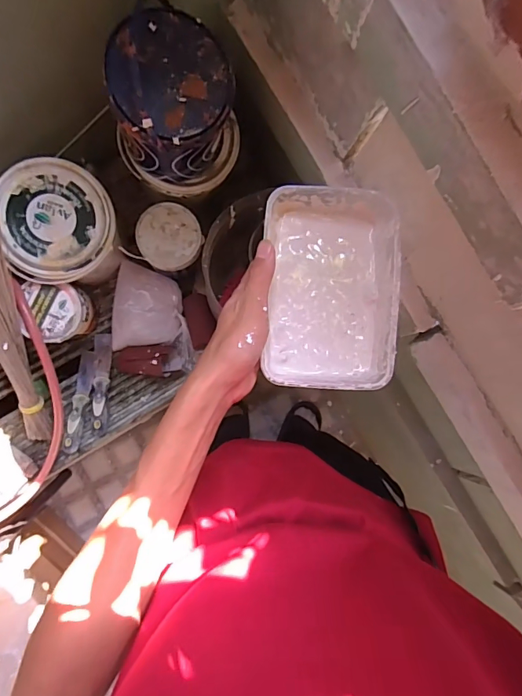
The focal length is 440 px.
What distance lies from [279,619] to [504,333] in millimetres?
424

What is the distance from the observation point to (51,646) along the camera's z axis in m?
0.296

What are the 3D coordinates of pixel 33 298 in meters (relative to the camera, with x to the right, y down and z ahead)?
(-0.376, -0.081, 0.734)

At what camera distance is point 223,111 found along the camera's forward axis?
552mm

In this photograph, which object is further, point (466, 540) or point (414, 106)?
point (466, 540)

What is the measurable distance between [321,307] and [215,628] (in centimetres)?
26.8

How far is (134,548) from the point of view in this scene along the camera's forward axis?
322 mm

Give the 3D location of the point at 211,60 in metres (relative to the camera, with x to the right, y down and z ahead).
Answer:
(-0.060, -0.348, 0.543)

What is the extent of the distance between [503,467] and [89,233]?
29.67 inches

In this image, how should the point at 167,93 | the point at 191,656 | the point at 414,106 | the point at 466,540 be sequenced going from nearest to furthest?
1. the point at 191,656
2. the point at 414,106
3. the point at 167,93
4. the point at 466,540

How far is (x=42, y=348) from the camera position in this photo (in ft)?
2.451

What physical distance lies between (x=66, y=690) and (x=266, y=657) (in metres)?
0.141

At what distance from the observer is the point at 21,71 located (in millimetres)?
616

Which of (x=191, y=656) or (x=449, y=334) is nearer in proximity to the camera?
(x=191, y=656)

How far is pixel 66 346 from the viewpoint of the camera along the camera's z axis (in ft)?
2.892

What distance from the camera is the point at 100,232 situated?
0.705 meters

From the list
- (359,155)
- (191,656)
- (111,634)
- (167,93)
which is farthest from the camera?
(359,155)

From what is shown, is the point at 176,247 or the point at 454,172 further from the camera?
the point at 176,247

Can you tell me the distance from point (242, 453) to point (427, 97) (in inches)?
15.65

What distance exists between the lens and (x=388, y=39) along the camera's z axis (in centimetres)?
42.3

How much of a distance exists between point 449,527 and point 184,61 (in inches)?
44.05

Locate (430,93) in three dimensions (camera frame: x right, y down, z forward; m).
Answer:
(0.156, -0.234, 0.409)

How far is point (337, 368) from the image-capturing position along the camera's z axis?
403 millimetres
